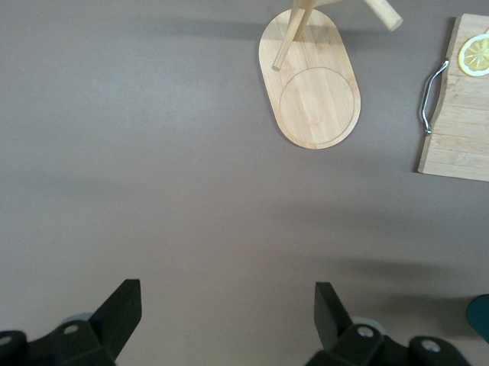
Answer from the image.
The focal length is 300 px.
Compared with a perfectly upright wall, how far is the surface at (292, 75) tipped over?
roughly 89°

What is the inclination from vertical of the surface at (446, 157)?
roughly 89°

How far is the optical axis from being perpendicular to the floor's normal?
roughly 78°

